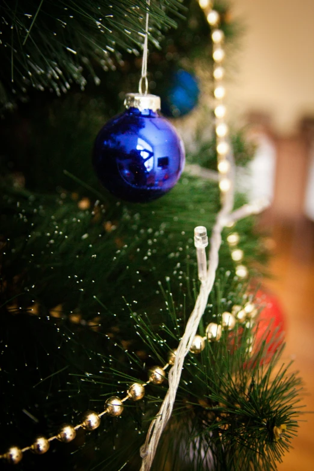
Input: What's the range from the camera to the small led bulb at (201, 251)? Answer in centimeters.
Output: It's roughly 24.6 centimeters from the lens.
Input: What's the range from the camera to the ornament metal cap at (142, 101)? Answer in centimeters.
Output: It's roughly 25.5 centimeters from the lens.
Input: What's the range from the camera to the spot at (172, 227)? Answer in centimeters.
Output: It's roughly 31.5 centimeters from the lens.
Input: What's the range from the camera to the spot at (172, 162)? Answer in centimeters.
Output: It's roughly 25.6 centimeters from the lens.
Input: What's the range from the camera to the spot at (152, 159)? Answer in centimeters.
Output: It's roughly 25.0 centimeters from the lens.
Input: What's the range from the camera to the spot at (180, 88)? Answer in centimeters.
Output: It's roughly 37.6 centimeters from the lens.
